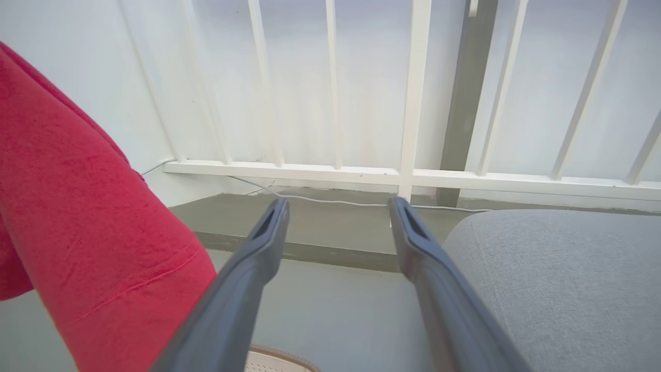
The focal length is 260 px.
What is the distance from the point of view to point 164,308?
17.9cm

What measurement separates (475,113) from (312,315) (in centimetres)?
76.2

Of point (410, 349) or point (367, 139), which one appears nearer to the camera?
point (410, 349)

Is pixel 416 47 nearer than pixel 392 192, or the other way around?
pixel 416 47

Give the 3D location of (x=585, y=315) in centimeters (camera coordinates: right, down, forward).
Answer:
(26.7, 13.6, 24.6)

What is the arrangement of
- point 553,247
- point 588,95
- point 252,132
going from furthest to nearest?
point 252,132 → point 588,95 → point 553,247

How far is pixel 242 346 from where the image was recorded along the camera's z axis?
2.65 inches

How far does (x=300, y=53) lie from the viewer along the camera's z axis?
86.5 centimetres

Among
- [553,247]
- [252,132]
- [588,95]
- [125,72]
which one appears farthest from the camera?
[252,132]

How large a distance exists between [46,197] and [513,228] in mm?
508

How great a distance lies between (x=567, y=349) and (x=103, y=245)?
39.7 centimetres

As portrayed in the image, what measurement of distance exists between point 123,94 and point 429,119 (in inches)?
39.71

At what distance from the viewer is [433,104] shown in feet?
2.795

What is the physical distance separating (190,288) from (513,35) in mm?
723

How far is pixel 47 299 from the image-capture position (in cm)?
14.2

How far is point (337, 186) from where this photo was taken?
1057 millimetres

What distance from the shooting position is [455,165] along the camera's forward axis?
878 mm

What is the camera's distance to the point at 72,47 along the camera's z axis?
0.672m

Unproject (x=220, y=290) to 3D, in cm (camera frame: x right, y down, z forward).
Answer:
(-2.9, 2.9, 6.9)

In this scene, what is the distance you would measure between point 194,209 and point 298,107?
56.6 cm

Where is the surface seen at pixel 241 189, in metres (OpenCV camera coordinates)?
(-0.376, 0.020, 1.098)

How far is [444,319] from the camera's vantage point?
0.062m
